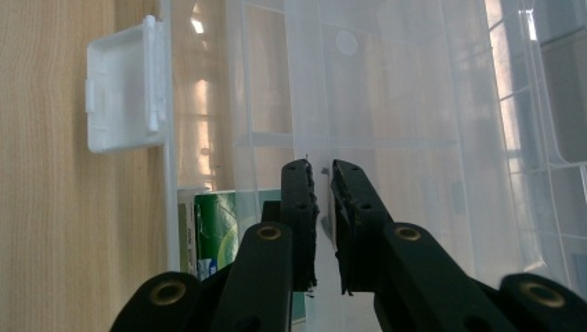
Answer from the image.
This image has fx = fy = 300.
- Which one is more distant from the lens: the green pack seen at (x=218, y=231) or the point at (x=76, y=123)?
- the point at (x=76, y=123)
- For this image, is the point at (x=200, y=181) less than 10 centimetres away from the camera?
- no
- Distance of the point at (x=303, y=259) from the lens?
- 8.2 centimetres
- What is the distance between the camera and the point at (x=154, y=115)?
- 14.8 centimetres
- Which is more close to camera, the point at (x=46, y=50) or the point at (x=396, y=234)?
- the point at (x=396, y=234)
